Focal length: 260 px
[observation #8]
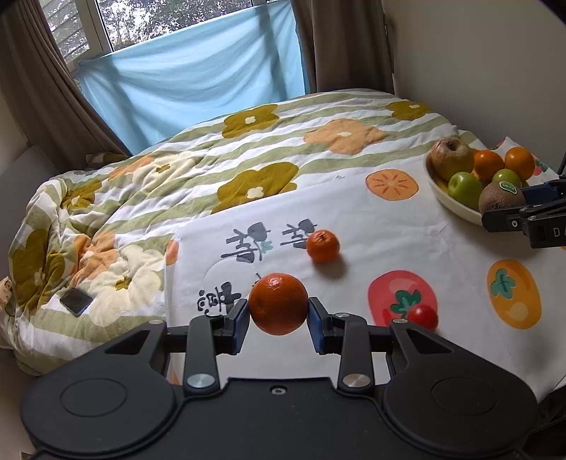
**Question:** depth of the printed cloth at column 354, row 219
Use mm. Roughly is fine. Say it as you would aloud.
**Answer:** Three hundred forty-four millimetres

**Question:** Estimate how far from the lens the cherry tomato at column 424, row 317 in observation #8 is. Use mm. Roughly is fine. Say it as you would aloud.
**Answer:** Two hundred fourteen millimetres

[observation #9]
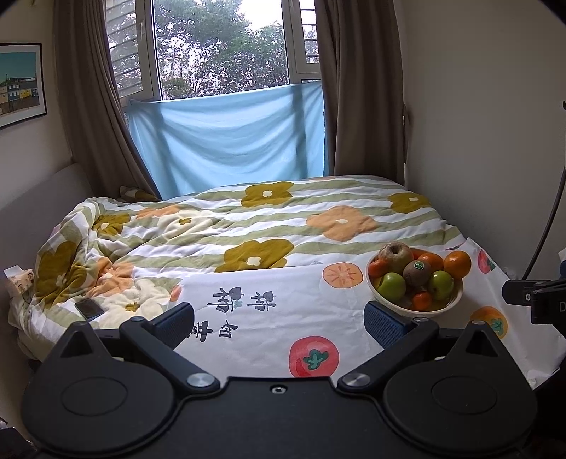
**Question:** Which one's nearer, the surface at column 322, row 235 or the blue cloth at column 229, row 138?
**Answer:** The surface at column 322, row 235

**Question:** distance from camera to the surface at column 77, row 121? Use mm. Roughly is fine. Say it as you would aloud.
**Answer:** One thousand two hundred twenty-seven millimetres

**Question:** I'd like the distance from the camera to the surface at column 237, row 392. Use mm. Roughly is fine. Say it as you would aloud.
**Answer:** Fifty-eight millimetres

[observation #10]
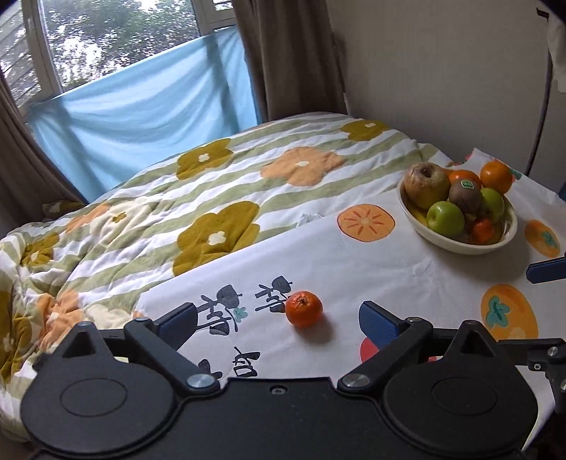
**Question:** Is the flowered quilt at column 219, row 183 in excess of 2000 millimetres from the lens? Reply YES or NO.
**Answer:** NO

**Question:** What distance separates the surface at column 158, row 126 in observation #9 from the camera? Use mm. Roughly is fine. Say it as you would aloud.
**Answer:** One thousand five hundred two millimetres

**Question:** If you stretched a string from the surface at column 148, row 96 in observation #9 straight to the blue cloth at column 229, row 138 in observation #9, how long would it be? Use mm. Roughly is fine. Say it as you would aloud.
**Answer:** Six hundred fifty-five millimetres

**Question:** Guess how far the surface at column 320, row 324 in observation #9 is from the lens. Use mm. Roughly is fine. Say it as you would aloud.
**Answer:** Four hundred thirty millimetres

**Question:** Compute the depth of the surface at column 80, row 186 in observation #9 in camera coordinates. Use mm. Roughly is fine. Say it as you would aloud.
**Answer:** One thousand three hundred twenty-six millimetres

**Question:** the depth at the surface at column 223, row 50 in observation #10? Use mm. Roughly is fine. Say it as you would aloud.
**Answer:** One thousand one hundred seventy-five millimetres

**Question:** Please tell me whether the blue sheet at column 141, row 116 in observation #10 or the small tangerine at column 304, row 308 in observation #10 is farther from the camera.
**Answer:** The blue sheet

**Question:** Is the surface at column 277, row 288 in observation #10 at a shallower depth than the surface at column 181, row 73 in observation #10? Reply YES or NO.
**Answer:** YES

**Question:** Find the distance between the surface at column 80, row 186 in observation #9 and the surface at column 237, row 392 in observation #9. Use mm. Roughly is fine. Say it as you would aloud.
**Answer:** One thousand eight hundred forty millimetres

